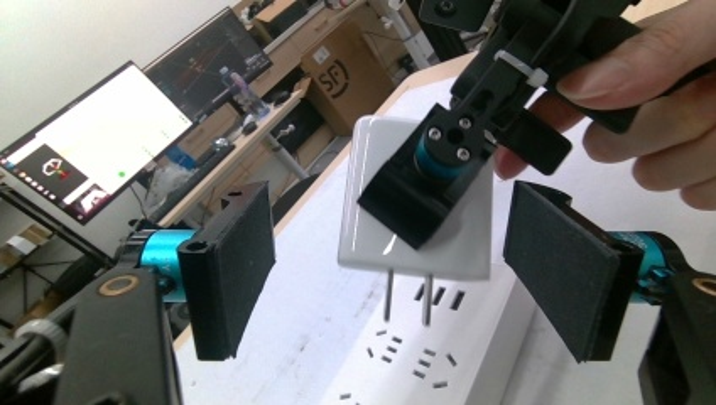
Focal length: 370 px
Q: distance between the white power strip @ (439,361) and the charger @ (406,253) (millimeters)? Roughly is fine. Spell it out.
Answer:
One hundred eleven millimetres.
Okay, how far behind the charger @ (406,253) does the white power strip @ (439,361) sit (millimeters)? Roughly is fine. Spell it out.
Answer:
Eighty-three millimetres.
What's the 3D distance the spot at (424,383) to the spot at (328,27) (millimeters)? Roughly is fine. Spell it out.
Answer:
Three thousand twelve millimetres.
Can you estimate how far the spot at (296,319) is from the spot at (664,113) (millimeters)? Roughly is fine. Spell it out.
Answer:
Three hundred twelve millimetres.
Now determine: the spot at (424,383) or the spot at (296,319), which is farther from the camera?
Answer:
The spot at (296,319).
